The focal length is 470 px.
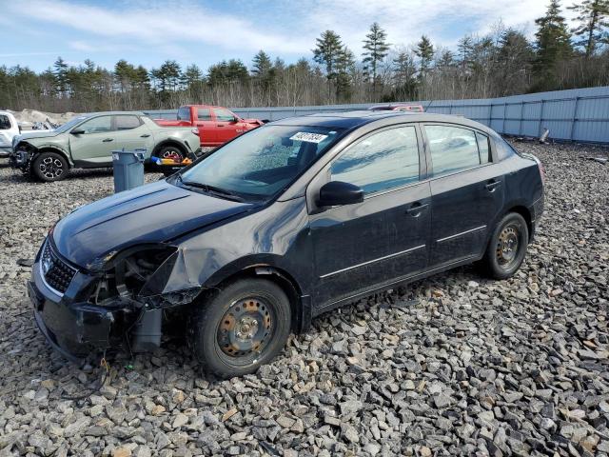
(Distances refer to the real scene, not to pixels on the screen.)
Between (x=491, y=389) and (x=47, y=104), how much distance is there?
71049 millimetres

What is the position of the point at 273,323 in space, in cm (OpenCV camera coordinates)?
(-21, 63, 316)

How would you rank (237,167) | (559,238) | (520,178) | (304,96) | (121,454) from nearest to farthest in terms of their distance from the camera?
(121,454), (237,167), (520,178), (559,238), (304,96)

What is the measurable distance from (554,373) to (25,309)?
13.9 ft

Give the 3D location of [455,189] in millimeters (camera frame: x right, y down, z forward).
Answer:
(1282, -328, 4016)

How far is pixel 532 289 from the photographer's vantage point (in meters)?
4.54

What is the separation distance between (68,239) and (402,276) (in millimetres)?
2487

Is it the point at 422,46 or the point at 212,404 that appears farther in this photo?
the point at 422,46

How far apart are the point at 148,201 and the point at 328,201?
4.41 ft

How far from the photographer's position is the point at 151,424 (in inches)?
106

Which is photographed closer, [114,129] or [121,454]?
[121,454]

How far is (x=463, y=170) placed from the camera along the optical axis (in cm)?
418

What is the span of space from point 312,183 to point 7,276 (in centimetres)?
362

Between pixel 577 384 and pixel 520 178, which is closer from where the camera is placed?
pixel 577 384

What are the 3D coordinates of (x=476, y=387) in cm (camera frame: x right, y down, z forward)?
(111, 103, 304)

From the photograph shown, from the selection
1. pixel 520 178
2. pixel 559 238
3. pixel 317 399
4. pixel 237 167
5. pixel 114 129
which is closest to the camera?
pixel 317 399

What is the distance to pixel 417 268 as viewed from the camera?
390 cm

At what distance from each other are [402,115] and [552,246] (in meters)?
3.11

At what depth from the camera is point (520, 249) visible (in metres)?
4.79

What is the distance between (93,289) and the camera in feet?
9.03

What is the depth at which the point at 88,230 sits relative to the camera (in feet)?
10.3

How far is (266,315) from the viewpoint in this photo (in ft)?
10.3

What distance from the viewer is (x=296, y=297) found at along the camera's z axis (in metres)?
3.24
